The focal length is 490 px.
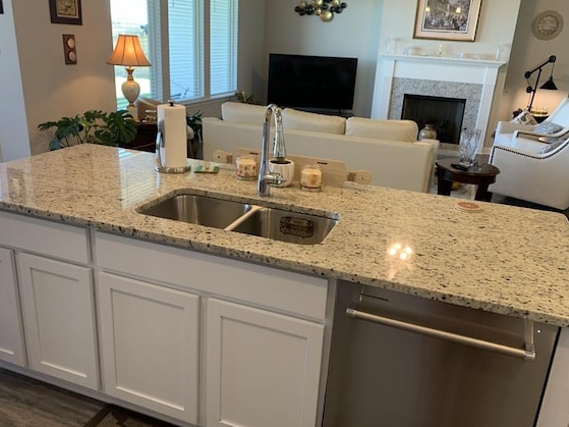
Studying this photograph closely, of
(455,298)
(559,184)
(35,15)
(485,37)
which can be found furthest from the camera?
(485,37)

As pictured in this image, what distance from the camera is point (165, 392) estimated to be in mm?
1795

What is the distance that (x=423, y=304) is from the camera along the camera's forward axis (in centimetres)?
135

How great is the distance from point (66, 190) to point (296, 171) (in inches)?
37.0

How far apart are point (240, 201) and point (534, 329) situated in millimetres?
1123

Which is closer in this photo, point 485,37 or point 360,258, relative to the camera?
point 360,258

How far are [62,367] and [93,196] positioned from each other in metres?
0.71

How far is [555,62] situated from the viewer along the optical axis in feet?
22.9

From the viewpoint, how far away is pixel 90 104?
441 centimetres

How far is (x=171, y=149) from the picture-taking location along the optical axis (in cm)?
219

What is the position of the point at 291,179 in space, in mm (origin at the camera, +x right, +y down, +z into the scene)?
(30, -144, 2087)

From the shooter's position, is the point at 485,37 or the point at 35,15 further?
the point at 485,37

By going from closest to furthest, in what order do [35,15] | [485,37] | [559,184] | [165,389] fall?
[165,389], [35,15], [559,184], [485,37]

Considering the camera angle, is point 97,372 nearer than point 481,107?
Yes

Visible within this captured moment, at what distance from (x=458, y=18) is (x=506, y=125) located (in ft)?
6.22

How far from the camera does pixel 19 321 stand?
1.96 m

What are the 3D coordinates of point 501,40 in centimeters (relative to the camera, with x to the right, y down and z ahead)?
(295, -236, 667)

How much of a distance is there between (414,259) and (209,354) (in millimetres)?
762

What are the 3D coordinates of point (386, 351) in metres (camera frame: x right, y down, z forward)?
(0.30, 0.41, 1.45)

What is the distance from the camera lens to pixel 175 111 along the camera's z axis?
2.10 metres

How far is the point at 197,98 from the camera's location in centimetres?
664

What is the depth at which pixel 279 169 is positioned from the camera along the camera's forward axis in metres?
2.04

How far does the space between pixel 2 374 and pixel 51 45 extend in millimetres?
2767
